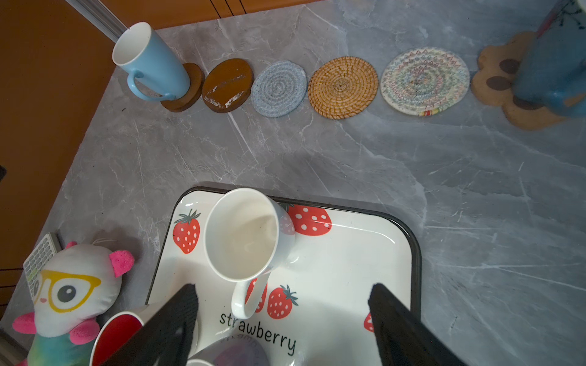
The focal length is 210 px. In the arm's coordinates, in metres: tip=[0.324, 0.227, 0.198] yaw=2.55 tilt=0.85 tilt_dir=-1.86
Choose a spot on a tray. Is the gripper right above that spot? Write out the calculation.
Tray: pixel (365, 252)
Where the gripper would land: (330, 268)
Offset right in the picture ≈ 0.043 m
Offset up in the picture ≈ 0.018 m
Picture right, in the arm's axes = (cos(yaw), sin(yaw)) = (cos(2.55), sin(2.55)) = (-0.830, 0.558)
Picture up, in the arm's axes = (-sin(yaw), cos(yaw)) = (-0.558, -0.830)
Move = offset right × picture right + offset up × picture up = 0.043 × (-0.830, 0.558) + 0.018 × (-0.558, -0.830) = (-0.046, 0.009) m
New position = tip + move = (0.324, 0.227) + (-0.046, 0.009) = (0.278, 0.236) m
Distance to move = √((-0.046)² + 0.009²) = 0.047 m
Lined up (within 0.02 m)? 0.047 ≥ 0.02, so no
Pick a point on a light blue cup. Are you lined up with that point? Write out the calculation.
Light blue cup: pixel (141, 54)
Where the gripper would land: (330, 268)
Offset right in the picture ≈ -0.259 m
Offset up in the picture ≈ 0.298 m
Picture right, in the arm's axes = (cos(yaw), sin(yaw)) = (cos(2.55), sin(2.55)) = (-0.830, 0.558)
Picture up, in the arm's axes = (-sin(yaw), cos(yaw)) = (-0.558, -0.830)
Move = offset right × picture right + offset up × picture up = -0.259 × (-0.830, 0.558) + 0.298 × (-0.558, -0.830) = (0.049, -0.392) m
New position = tip + move = (0.324, 0.227) + (0.049, -0.392) = (0.373, -0.165) m
Distance to move = √(0.049² + (-0.392)²) = 0.395 m
Lined up (within 0.02 m)? 0.395 ≥ 0.02, so no
